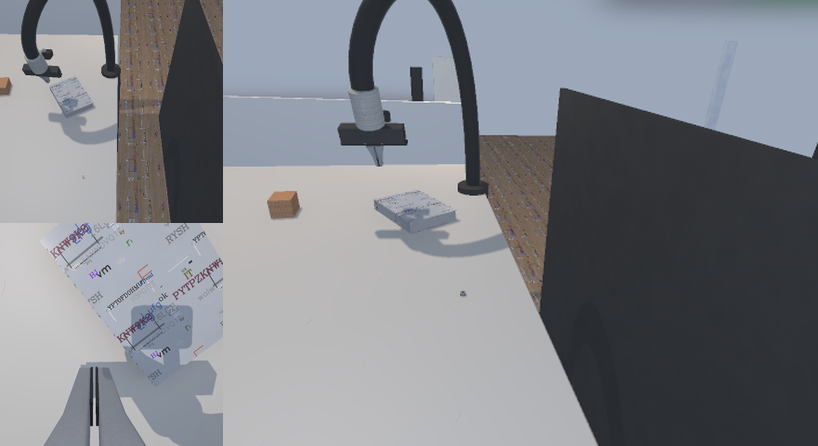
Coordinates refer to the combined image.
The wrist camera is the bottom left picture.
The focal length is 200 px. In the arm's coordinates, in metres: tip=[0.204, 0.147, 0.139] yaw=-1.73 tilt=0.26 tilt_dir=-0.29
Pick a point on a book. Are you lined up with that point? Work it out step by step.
Book: at (151, 288)
Spot straight below the gripper: (89, 327)
Offset right in the image ≈ 0.058 m
Offset up in the image ≈ 0.041 m
Image right, in the arm's axes = (cos(yaw), sin(yaw)) = (cos(-1.73), sin(-1.73)) = (-0.159, -0.987)
Image up, in the arm's axes = (-sin(yaw), cos(yaw)) = (0.987, -0.159)
Move = offset right × image right + offset up × image up = 0.058 × (-0.159, -0.987) + 0.041 × (0.987, -0.159) = (0.031, -0.064) m
Target = tip + move = (0.204, 0.147) + (0.031, -0.064) = (0.235, 0.083) m
Distance to move = √(0.031² + (-0.064)²) = 0.071 m
Lined up (within 0.02 m)? 0.071 ≥ 0.02, so no
